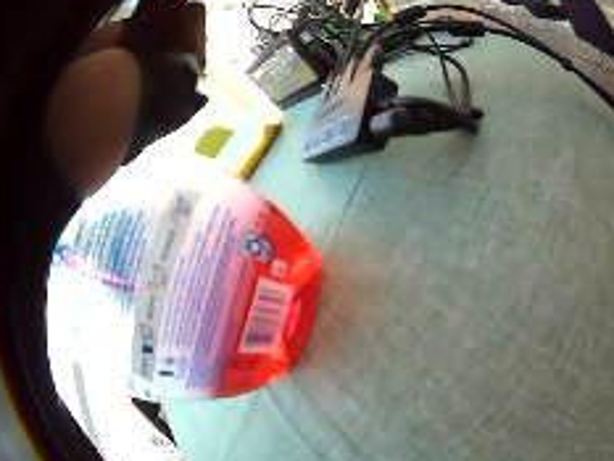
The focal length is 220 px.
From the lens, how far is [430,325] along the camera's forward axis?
0.234ft

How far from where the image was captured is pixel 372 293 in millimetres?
97

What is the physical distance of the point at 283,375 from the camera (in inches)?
4.28

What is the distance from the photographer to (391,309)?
0.286 ft

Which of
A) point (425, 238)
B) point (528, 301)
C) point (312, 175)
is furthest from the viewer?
point (312, 175)

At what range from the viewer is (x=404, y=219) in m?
0.102

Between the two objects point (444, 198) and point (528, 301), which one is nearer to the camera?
point (528, 301)

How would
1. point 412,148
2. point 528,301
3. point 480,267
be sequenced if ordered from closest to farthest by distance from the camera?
point 528,301, point 480,267, point 412,148

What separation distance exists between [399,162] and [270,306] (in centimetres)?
11.0

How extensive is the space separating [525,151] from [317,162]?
14.6 centimetres

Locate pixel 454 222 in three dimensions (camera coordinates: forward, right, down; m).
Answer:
(0.082, 0.066, -0.005)

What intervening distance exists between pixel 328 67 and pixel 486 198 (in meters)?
0.291

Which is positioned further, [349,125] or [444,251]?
[349,125]

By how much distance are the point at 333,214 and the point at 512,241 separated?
105 mm

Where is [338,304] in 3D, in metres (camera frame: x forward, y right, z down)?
(0.108, 0.016, 0.039)

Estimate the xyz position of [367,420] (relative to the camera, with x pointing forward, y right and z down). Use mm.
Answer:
(68, 22, 84)

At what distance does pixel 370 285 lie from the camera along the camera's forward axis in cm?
10.0

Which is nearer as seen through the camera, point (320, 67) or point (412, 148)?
point (412, 148)

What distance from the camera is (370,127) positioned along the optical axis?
95mm

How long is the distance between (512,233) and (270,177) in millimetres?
226

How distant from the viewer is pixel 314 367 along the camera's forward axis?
0.100 meters

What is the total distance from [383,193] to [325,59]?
259 millimetres

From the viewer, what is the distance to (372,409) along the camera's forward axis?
0.069 meters
